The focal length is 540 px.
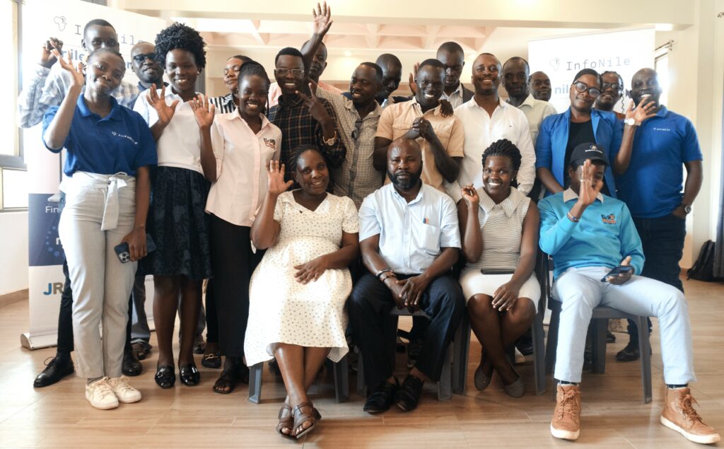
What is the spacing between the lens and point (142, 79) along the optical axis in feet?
10.9

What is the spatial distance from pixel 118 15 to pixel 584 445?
4172mm

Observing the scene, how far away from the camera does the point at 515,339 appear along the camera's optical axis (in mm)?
2785

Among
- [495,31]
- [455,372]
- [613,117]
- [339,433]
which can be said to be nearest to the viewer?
[339,433]

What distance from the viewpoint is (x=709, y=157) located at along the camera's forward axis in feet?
21.5

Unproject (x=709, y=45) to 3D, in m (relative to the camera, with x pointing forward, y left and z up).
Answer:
(6.43, -4.14, 2.13)

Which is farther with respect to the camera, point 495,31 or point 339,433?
point 495,31

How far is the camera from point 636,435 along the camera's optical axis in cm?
228

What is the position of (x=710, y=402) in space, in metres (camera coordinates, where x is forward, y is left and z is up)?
(2.63, -1.70, -0.87)

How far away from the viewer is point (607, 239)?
2803 mm

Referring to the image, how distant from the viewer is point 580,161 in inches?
111

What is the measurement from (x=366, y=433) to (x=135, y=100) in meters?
2.46

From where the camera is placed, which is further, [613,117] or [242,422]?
[613,117]

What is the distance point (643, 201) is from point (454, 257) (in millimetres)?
1336

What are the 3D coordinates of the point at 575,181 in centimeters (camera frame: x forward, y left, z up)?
(286, -113, 23)

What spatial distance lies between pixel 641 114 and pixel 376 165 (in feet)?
5.04

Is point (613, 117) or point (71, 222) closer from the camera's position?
point (71, 222)

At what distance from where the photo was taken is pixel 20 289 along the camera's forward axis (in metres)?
5.21

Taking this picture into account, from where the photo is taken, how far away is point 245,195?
9.16 ft

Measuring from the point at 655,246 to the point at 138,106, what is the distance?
3099mm

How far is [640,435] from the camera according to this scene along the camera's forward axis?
2.29 meters

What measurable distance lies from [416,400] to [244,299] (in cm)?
100

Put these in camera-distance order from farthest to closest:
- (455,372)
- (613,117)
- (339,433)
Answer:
(613,117) > (455,372) > (339,433)
